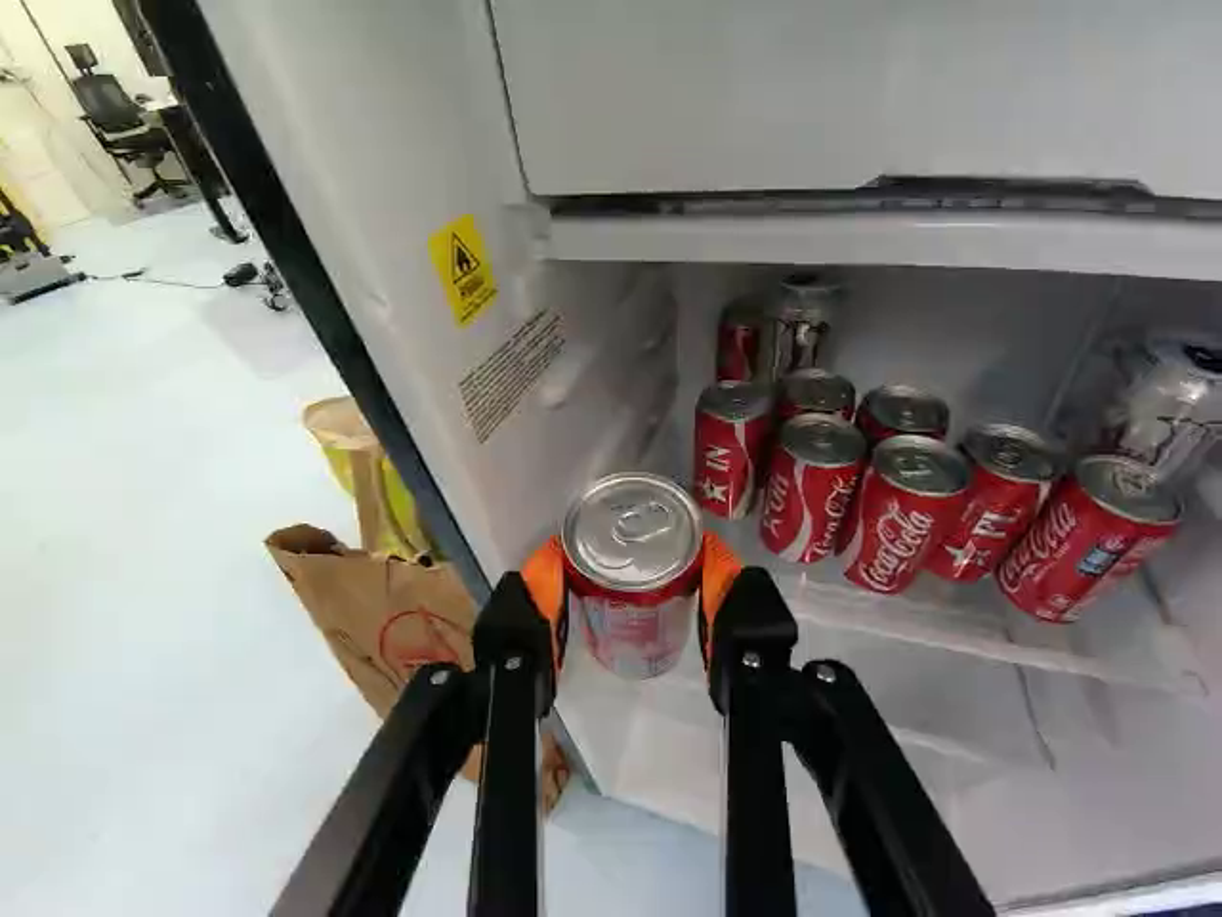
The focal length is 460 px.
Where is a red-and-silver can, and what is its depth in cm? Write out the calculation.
Location: (1110, 514)
Edge pixels: (1048, 503), (1122, 577)
Size in the image = √((1122 - 1048)² + (577 - 503)²) = 105 px
True size ≈ 5.6 cm
Distance = focal length × true size / size in the image = 460 × 5.6 / 105 = 24.5 cm
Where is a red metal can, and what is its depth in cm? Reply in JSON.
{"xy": [816, 467], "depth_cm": 28.2}
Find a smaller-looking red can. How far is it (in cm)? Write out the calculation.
Location: (732, 409)
Edge pixels: (729, 516), (735, 382)
Size in the image = √((735 - 729)² + (516 - 382)²) = 134 px
True size ≈ 10.1 cm
Distance = focal length × true size / size in the image = 460 × 10.1 / 134 = 34.7 cm
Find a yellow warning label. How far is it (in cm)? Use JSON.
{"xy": [455, 249], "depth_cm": 15.8}
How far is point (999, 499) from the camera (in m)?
0.269
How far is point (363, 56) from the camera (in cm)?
11.3
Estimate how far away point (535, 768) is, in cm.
10.0
